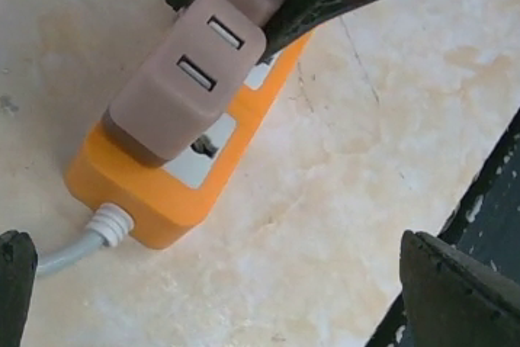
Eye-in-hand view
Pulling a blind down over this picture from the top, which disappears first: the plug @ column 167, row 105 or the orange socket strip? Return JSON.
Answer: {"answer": "the plug"}
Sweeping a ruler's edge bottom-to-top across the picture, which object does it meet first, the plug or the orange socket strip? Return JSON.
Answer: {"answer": "the orange socket strip"}
